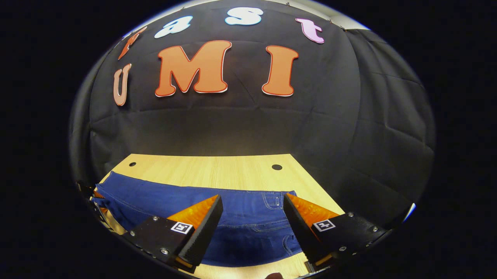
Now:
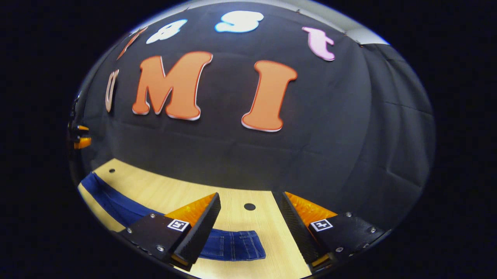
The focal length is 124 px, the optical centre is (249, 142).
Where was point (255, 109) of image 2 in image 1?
[271, 80]
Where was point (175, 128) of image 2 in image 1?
[203, 103]
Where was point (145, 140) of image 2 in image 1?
[170, 119]
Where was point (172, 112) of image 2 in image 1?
[200, 89]
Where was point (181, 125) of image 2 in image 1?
[209, 100]
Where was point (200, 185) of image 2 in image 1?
[227, 157]
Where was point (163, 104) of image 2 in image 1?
[191, 83]
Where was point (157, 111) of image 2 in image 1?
[184, 91]
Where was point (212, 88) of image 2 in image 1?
[235, 67]
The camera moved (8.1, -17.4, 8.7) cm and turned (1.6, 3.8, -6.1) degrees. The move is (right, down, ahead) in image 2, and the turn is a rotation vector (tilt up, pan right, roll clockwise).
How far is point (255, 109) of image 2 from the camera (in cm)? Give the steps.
In image 1: (271, 80)
Lens distortion: too large to triangulate
Depth by eye ≈ 45.7 cm
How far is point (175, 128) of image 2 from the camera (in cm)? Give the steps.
In image 1: (203, 103)
Lens distortion: too large to triangulate
Depth by eye ≈ 47.6 cm
